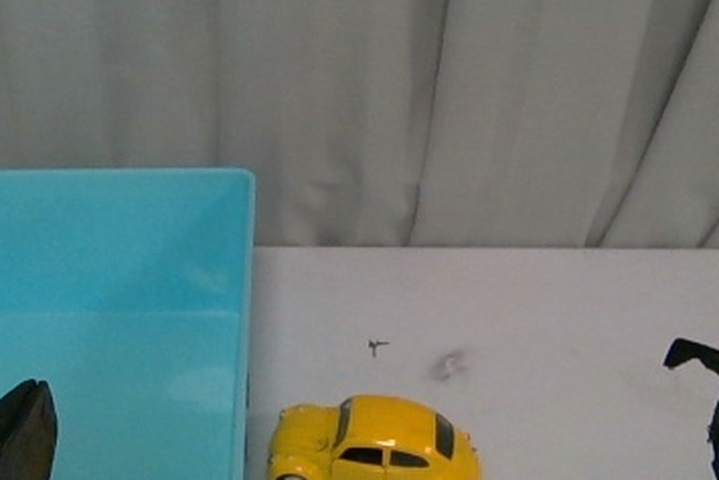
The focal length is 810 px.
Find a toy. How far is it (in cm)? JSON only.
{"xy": [369, 448], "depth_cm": 38.6}
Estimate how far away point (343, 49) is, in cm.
49.0
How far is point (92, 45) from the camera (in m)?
0.487
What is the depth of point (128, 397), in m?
0.460
